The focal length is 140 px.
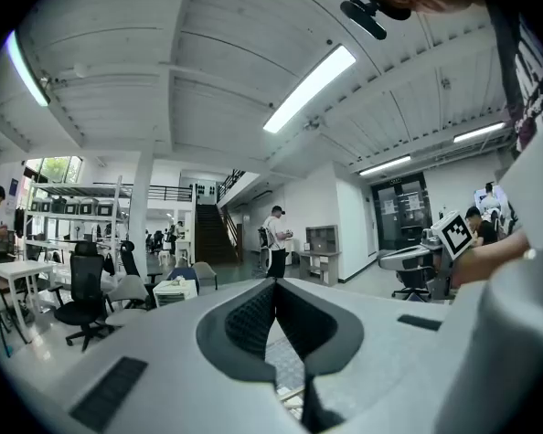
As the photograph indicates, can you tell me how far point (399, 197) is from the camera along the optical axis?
3501 mm

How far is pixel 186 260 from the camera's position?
3.470m

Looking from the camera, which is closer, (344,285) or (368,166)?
(344,285)

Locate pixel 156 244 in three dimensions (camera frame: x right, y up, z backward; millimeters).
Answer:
(-5222, -1290, -5192)

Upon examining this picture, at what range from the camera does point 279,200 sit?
4544mm

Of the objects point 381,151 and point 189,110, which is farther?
point 381,151

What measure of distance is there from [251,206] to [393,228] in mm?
5510

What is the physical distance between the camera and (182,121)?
157.2cm

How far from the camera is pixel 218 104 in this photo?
55.23 inches

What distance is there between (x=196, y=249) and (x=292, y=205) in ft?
10.446

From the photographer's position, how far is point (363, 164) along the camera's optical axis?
2.956 m

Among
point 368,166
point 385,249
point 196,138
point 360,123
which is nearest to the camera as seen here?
point 360,123

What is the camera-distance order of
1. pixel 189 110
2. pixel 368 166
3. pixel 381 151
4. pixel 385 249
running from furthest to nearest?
1. pixel 385 249
2. pixel 368 166
3. pixel 381 151
4. pixel 189 110

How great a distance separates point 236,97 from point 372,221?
192.58 inches

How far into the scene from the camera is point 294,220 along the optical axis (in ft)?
13.035

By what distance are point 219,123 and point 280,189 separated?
9.872 ft

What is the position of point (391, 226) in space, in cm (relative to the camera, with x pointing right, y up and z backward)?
(403.0, -33.6, -378.3)

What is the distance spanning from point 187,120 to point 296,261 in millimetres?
3892

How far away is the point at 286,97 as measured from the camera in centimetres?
105.4

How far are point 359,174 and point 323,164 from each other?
90.8 cm

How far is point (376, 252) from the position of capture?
387.8 centimetres

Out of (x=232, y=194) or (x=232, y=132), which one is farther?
(x=232, y=194)

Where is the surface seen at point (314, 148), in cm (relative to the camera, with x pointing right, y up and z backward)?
(87.3, 137.4, -252.3)
